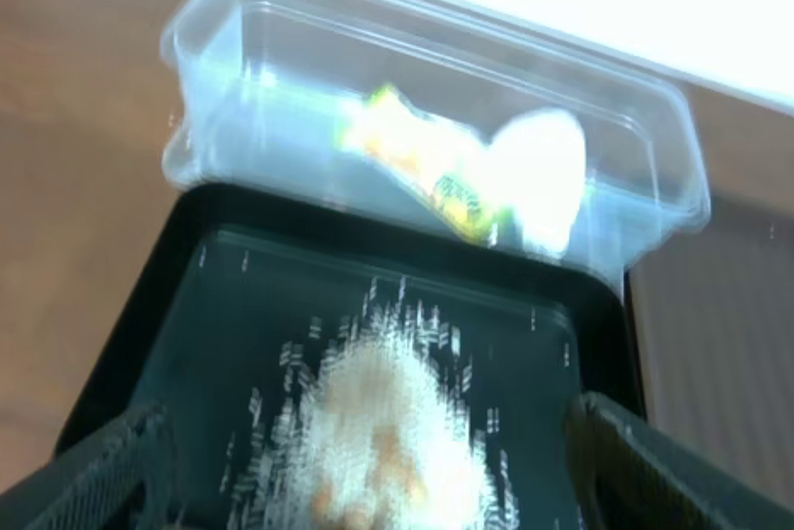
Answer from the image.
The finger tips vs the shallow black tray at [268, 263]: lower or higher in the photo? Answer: Lower.
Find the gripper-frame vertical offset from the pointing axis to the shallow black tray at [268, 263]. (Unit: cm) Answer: 9.6 cm down.
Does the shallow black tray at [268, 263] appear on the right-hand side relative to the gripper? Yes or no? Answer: no
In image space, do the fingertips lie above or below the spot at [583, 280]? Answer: Below.
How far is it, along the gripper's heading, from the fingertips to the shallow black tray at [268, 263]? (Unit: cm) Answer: 22.7 cm.
